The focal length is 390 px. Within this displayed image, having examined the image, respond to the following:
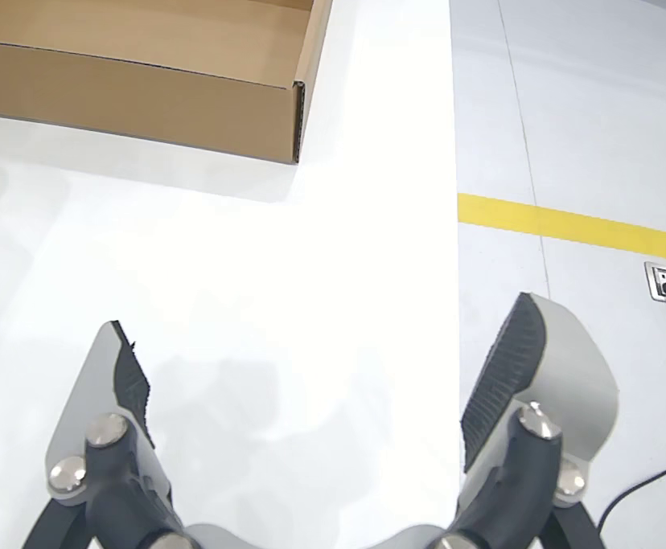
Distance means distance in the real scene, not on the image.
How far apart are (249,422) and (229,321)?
5.8cm

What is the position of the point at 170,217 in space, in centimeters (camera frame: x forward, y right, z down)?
(25.0, -10.7, -3.5)

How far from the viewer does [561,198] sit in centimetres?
109.5

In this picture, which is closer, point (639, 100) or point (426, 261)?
point (426, 261)

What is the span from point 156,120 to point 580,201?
3.917 ft

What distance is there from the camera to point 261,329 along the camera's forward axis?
229 millimetres

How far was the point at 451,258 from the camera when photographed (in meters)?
0.261

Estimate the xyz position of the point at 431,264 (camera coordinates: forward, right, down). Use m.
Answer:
(0.259, 0.065, -0.005)

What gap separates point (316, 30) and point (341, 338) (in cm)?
19.5

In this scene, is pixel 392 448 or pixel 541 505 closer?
pixel 541 505

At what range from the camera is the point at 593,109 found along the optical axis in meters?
1.274

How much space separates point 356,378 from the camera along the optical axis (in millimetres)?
223

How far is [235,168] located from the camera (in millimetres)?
272

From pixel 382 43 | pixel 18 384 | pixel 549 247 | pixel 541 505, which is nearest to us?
pixel 541 505

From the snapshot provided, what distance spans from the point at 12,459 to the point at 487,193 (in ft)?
3.644

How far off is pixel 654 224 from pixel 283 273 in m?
1.316

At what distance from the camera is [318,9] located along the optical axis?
0.810ft

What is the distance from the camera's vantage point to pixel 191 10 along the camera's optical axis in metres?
0.334

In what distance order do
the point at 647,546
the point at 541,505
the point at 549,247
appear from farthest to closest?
1. the point at 549,247
2. the point at 647,546
3. the point at 541,505

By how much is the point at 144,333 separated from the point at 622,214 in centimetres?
131.9

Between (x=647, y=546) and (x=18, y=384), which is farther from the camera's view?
(x=647, y=546)

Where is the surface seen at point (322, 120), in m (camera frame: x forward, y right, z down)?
(0.299, -0.010, -0.117)

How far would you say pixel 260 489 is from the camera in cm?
19.6
